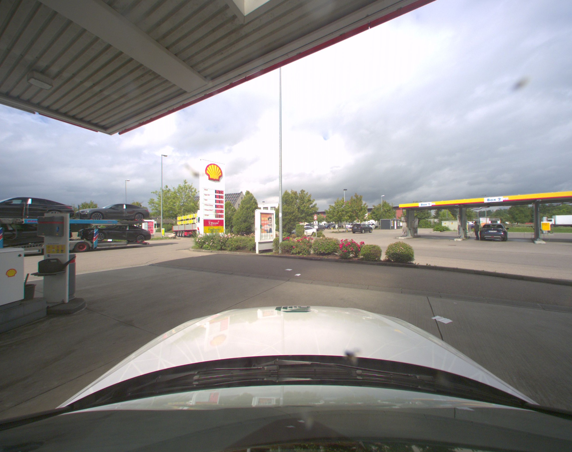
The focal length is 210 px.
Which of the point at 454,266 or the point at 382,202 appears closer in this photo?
the point at 454,266

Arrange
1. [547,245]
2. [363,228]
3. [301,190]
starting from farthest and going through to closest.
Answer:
[363,228] > [301,190] > [547,245]

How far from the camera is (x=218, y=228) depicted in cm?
1513

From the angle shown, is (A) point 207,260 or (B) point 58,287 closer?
(B) point 58,287

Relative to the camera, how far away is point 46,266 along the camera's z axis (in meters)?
3.96

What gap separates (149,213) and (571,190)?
33297mm

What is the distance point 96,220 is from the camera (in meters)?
15.7

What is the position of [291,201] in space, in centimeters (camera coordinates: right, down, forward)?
(15, -285, 2708)

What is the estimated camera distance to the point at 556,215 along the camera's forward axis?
199ft

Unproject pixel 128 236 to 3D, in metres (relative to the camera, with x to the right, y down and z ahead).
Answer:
(-13.24, 0.93, 17.58)

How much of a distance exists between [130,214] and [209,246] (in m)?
8.68

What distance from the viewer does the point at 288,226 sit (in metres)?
26.5

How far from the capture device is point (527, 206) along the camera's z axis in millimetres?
18171

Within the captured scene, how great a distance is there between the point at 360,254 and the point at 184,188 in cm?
6326

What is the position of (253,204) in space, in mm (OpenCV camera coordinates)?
(-5658, -3153, 33389)

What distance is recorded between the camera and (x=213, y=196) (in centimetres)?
1770

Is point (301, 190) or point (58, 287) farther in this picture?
point (301, 190)

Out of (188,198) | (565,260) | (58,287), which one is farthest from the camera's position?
(188,198)

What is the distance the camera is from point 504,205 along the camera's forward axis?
63.4ft

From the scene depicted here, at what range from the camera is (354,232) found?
36350 mm

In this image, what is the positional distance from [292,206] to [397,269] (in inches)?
798

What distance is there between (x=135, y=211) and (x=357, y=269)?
19.0 metres

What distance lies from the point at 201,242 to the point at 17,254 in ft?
39.7
